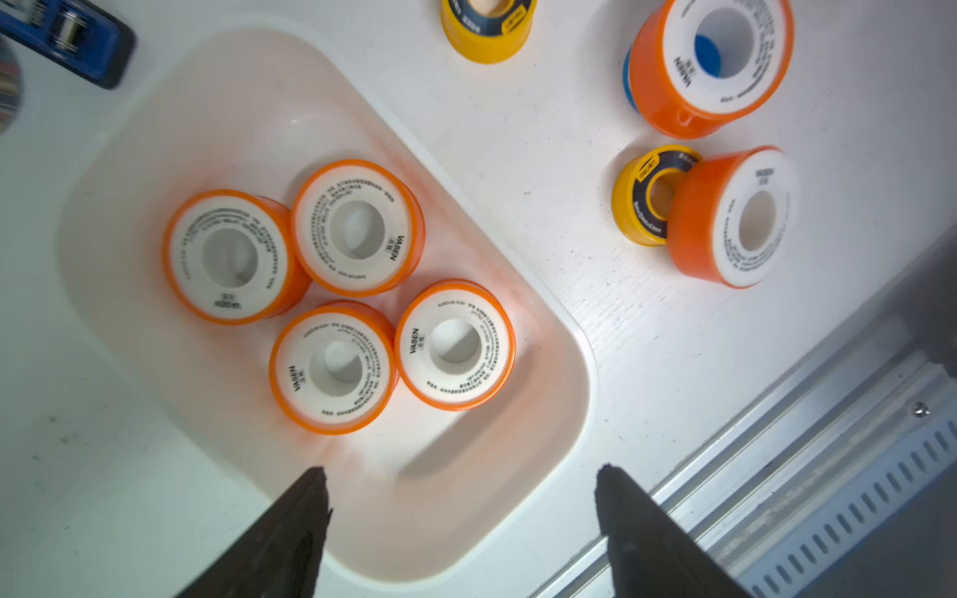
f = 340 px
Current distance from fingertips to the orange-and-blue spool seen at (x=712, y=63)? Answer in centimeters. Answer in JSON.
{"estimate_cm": 21.7}
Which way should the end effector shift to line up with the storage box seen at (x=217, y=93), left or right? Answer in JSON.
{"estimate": "left"}
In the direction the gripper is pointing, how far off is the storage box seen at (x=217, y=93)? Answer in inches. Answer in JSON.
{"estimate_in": 4.9}
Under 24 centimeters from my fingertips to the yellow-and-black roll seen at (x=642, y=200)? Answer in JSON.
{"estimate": true}
